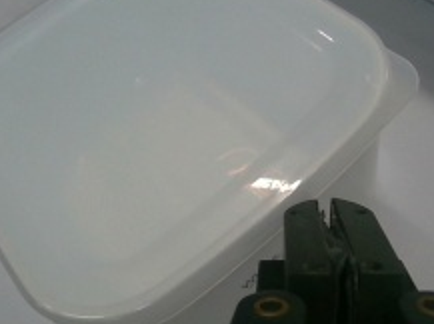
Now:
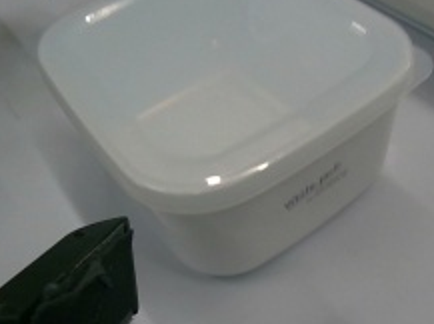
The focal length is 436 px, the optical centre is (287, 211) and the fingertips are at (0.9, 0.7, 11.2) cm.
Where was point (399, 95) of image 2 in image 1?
[378, 130]
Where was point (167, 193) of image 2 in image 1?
[76, 317]
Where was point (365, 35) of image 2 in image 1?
[329, 48]
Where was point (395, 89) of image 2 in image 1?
[370, 124]
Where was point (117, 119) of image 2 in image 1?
[17, 212]
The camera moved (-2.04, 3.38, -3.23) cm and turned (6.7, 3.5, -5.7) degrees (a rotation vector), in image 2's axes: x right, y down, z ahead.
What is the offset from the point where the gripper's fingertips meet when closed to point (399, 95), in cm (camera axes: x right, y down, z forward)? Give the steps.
In image 1: (378, 130)
Lens distortion: small
Without the rotation = (378, 130) rotated by (-6.7, -3.5, 5.7) degrees = (354, 190)
Disparity in y = 190 - 95 = 95 px
Pixels from centre = 190 - 211 = -21 px
Depth = (focal length · move down - pixels from centre · move ahead) / disparity = (436 · 3.38 - (-21) · (-3.23)) / 95 = (1473.68 - 67.83) / 95 = 1405.85 / 95 = 14.8 cm
Right of the camera = (x - centre x) · depth / focal length = (399 - 287) · 14.8 / 436 = 3.8 cm
Down from the camera = (y - centre y) · depth / focal length = (95 - 211) · 14.8 / 436 = -3.9 cm
Offset = (right, down, depth) - fingertips = (3.8, -3.9, 14.8) - (0.9, 0.7, 11.2) = (2.9, -4.6, 3.6) cm
Would the fingertips close on that exact spot? no
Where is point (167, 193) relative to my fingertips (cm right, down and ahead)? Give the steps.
In image 1: (76, 317)
Lens distortion: small
Without the rotation = (76, 317) rotated by (-6.7, -3.5, 5.7) degrees = (21, 353)
Disparity in y = 353 - 193 = 160 px
Pixels from centre = 353 - 211 = 142 px
Depth = (focal length · move down - pixels from centre · move ahead) / disparity = (436 · 3.38 - 142 · (-3.23)) / 160 = (1473.68 - (-458.66)) / 160 = 1932.34 / 160 = 12.1 cm
Right of the camera = (x - centre x) · depth / focal length = (167 - 287) · 12.1 / 436 = -3.3 cm
Down from the camera = (y - centre y) · depth / focal length = (193 - 211) · 12.1 / 436 = -0.5 cm
Offset = (right, down, depth) - fingertips = (-3.3, -0.5, 12.1) - (0.9, 0.7, 11.2) = (-4.2, -1.2, 0.9) cm
Would the fingertips close on that exact spot? maybe
